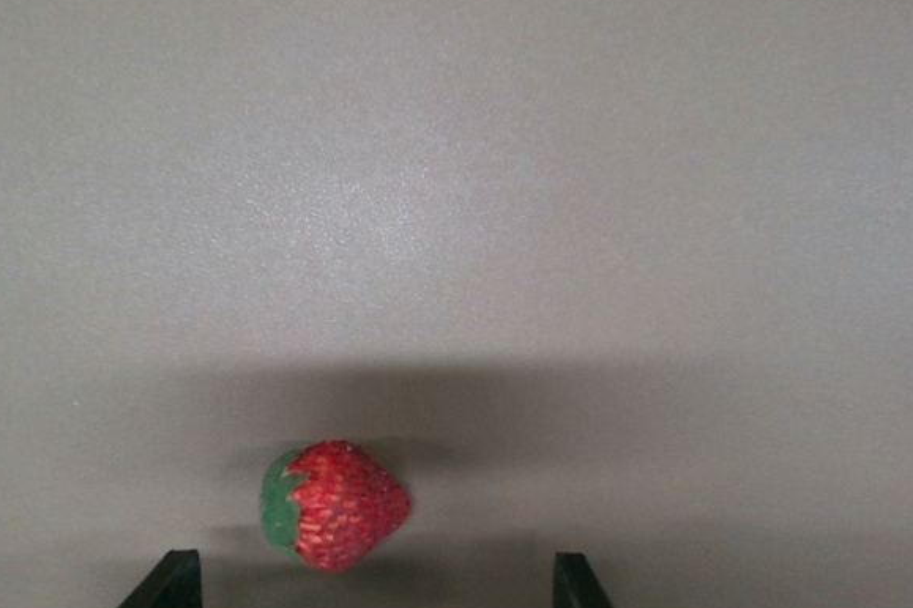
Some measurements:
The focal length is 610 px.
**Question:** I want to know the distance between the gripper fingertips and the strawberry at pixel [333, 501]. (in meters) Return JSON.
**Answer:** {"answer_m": 0.031}

